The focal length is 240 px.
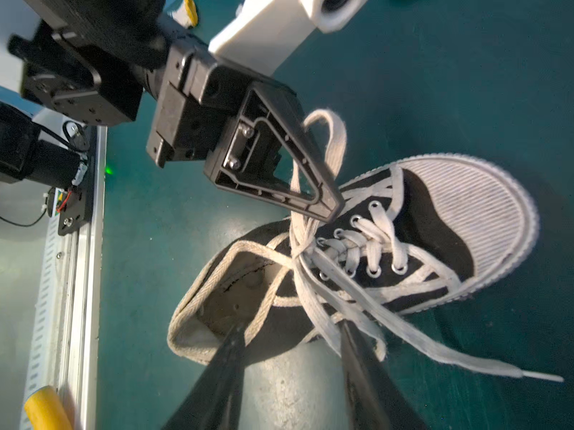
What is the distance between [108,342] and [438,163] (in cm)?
38.1

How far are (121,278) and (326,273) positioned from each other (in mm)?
293

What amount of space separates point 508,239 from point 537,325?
0.061m

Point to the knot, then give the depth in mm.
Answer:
(301,253), 141 mm

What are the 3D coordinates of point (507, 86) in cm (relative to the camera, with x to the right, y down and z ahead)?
(17.3, -9.4, 18.2)

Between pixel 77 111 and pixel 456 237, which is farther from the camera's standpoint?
pixel 77 111

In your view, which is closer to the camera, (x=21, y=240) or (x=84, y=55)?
(x=84, y=55)

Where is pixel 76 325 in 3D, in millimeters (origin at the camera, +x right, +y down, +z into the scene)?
(-274, 134, 328)

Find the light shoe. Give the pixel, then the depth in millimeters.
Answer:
(437, 238), 149 millimeters

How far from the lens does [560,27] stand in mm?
175

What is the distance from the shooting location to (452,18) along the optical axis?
21.1cm

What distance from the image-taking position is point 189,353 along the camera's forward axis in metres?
0.153

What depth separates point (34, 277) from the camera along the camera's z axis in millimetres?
402

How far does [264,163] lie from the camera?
15.0cm

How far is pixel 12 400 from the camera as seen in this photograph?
0.345 m

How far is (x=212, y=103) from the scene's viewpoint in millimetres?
123

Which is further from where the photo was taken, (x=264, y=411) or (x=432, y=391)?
(x=264, y=411)

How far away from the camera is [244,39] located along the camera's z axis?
0.380ft

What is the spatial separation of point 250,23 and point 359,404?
0.495ft

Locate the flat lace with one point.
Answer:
[407, 335]
